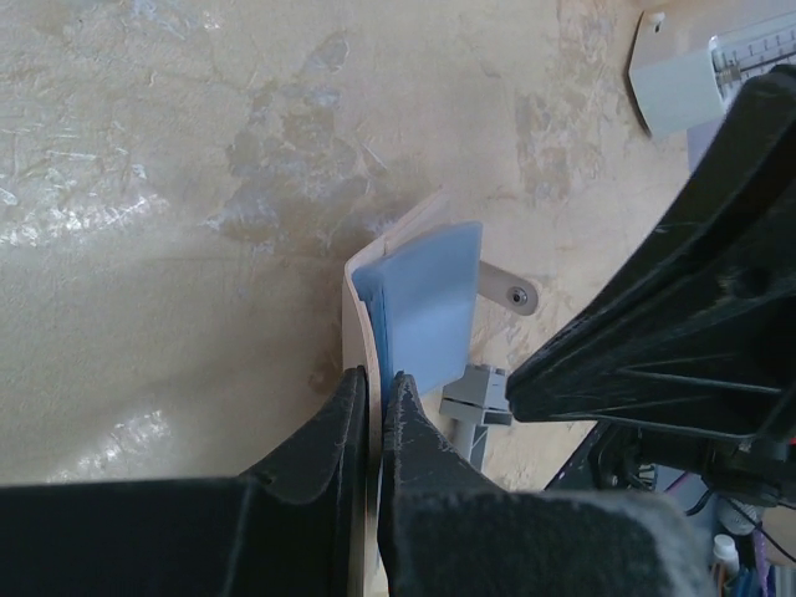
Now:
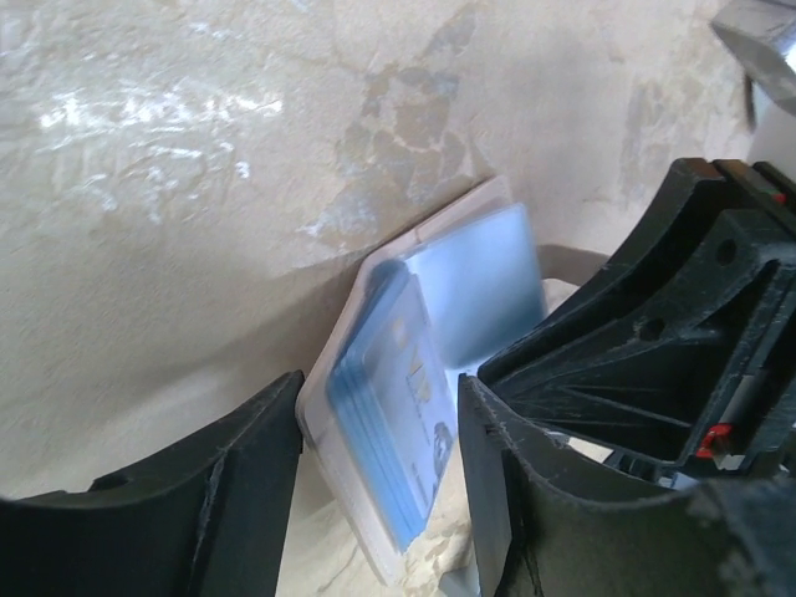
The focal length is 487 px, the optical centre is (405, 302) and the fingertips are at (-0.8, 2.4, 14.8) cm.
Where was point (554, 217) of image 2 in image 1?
[459, 213]
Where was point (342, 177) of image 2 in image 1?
[237, 177]
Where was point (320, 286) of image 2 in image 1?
[229, 276]
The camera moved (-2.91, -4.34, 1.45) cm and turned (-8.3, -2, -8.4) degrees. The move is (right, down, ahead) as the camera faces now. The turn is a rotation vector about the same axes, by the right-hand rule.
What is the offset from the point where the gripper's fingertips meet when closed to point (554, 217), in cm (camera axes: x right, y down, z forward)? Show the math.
In image 1: (459, 213)
Lens distortion: small
With the camera's turn undone = (459, 213) rotated by (8.3, 2, 8.4) degrees = (497, 148)
Disparity in y = 148 - 217 = -69 px
Pixels from centre = 148 - 302 = -154 px
Depth = (focal length × move down - pixels from centre × move ahead) / disparity = (487 × (-4.34) - (-154) × 1.45) / (-69) = (-2113.58 - (-223.3)) / (-69) = -1890.28 / (-69) = 27.4 cm
Right of the camera = (x - centre x) × depth / focal length = (554 - 405) × 27.4 / 487 = 8.4 cm
Down from the camera = (y - centre y) × depth / focal length = (217 - 302) × 27.4 / 487 = -4.8 cm
From the fingertips = (right, down, depth) - fingertips = (8.4, -4.8, 27.4) - (-0.8, 2.4, 14.8) = (9.2, -7.2, 12.6) cm
If I closed now, would that point be between the fingertips? no
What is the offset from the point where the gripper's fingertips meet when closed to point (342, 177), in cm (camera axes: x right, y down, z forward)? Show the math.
In image 1: (237, 177)
Lens distortion: small
With the camera's turn undone = (237, 177) rotated by (8.3, 2, 8.4) degrees = (274, 77)
Disparity in y = 77 - 177 = -100 px
Pixels from centre = 77 - 302 = -225 px
Depth = (focal length × move down - pixels from centre × move ahead) / disparity = (487 × (-4.34) - (-225) × 1.45) / (-100) = (-2113.58 - (-326.25)) / (-100) = -1787.33 / (-100) = 17.9 cm
Right of the camera = (x - centre x) × depth / focal length = (342 - 405) × 17.9 / 487 = -2.3 cm
Down from the camera = (y - centre y) × depth / focal length = (177 - 302) × 17.9 / 487 = -4.6 cm
From the fingertips = (right, down, depth) - fingertips = (-2.3, -4.6, 17.9) - (-0.8, 2.4, 14.8) = (-1.5, -7.0, 3.1) cm
If I closed now, would that point be between the fingertips? no
